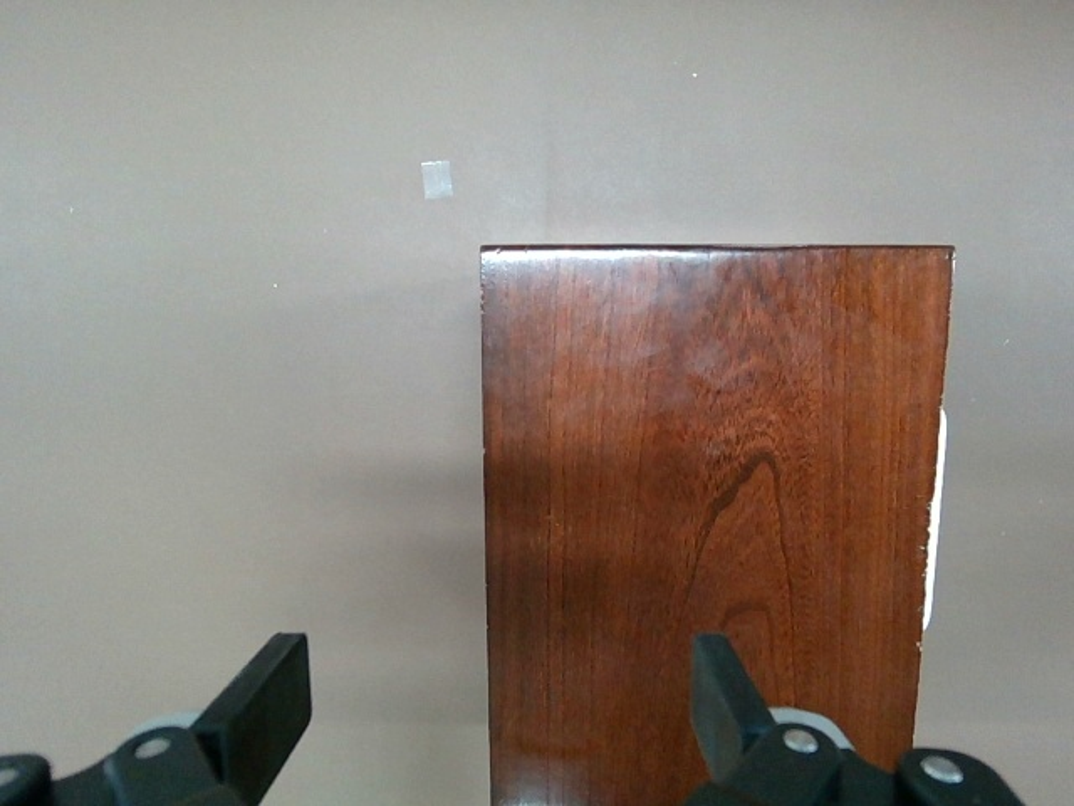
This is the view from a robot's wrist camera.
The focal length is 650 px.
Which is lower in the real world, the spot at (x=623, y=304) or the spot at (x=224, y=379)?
The spot at (x=224, y=379).
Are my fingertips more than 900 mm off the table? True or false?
False.
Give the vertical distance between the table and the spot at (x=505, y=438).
Approx. 211 mm.
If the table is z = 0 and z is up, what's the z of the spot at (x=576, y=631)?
Approx. 211 mm.
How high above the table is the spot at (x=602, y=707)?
Approx. 211 mm.
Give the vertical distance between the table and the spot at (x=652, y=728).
Approx. 211 mm.
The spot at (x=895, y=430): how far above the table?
Approx. 212 mm.
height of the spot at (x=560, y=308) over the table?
Approx. 210 mm.
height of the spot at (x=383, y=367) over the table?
Approx. 0 mm.
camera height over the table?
Approx. 567 mm.
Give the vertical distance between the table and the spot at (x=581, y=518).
Approx. 211 mm.
